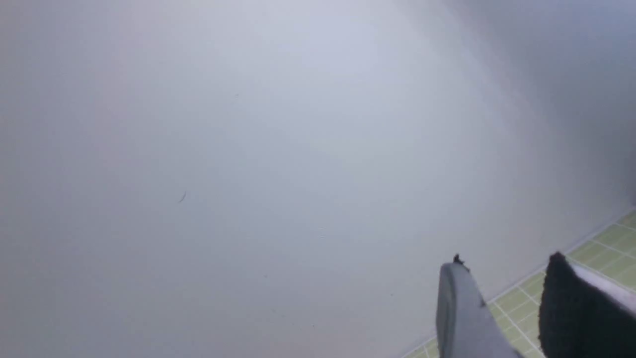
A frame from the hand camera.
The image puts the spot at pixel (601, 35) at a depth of 67 cm.
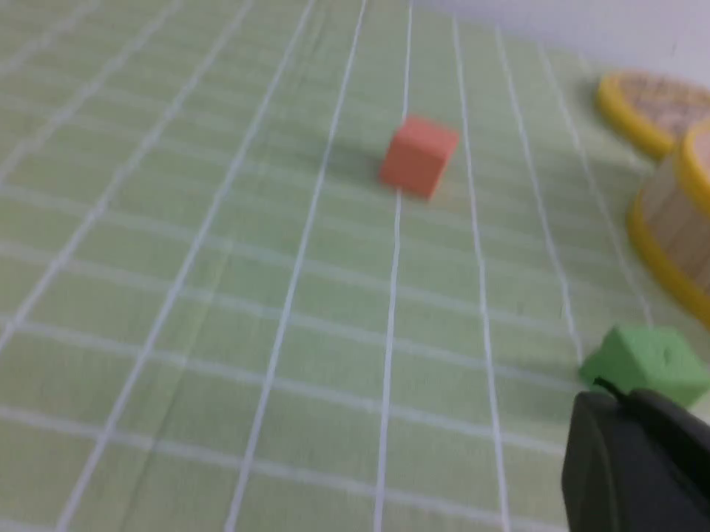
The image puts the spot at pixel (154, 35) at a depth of 47 cm.
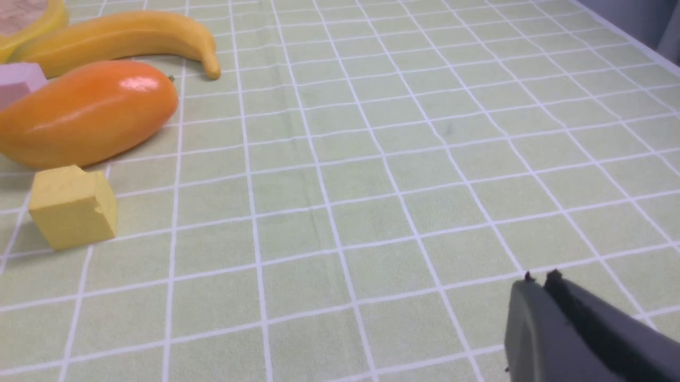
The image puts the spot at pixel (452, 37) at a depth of 48 cm.
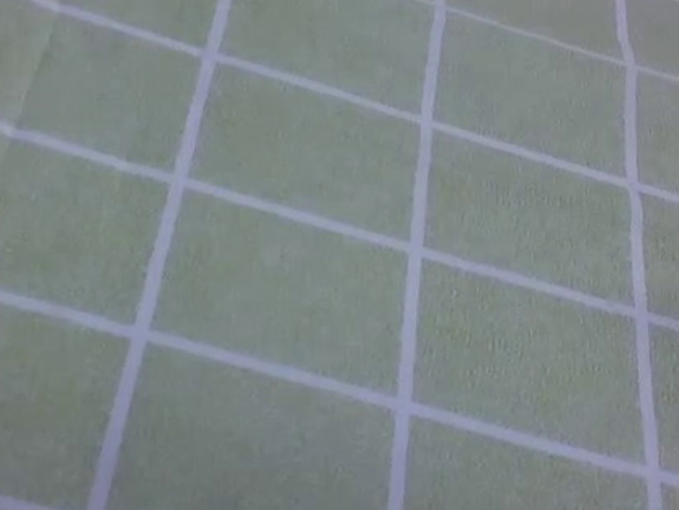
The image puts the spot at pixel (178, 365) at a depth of 25 cm.
